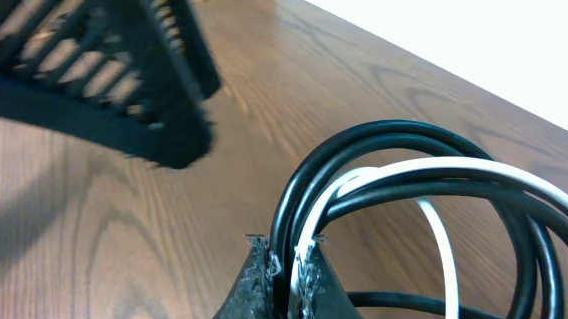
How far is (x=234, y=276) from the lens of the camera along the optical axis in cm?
31.2

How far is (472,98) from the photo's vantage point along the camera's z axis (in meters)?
0.503

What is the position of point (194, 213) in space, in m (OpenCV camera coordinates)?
(-0.101, 0.061, 0.365)

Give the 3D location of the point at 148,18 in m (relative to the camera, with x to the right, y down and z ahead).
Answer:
(-0.030, -0.032, 0.072)

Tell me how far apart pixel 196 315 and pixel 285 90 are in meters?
0.362

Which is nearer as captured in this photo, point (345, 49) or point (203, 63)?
point (203, 63)

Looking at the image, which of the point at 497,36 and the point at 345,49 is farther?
the point at 345,49

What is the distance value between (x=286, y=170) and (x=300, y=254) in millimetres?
324

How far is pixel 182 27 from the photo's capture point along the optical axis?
152 millimetres

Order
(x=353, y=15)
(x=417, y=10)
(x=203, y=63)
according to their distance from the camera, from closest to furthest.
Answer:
1. (x=203, y=63)
2. (x=417, y=10)
3. (x=353, y=15)

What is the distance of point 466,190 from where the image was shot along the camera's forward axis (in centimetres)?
9.4

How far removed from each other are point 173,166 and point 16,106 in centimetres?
3.9

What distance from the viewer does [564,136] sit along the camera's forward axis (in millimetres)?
436

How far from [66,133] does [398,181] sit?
0.293 ft

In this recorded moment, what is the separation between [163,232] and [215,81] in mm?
240

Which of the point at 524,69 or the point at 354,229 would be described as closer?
the point at 354,229

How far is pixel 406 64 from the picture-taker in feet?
1.906

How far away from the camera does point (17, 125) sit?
0.492 meters

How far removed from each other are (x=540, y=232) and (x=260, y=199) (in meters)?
0.296

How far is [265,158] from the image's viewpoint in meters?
0.424

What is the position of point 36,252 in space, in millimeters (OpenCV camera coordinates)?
(-261, 98, 336)

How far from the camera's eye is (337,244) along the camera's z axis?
0.332 m

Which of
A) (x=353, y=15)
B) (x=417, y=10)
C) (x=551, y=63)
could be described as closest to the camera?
(x=551, y=63)
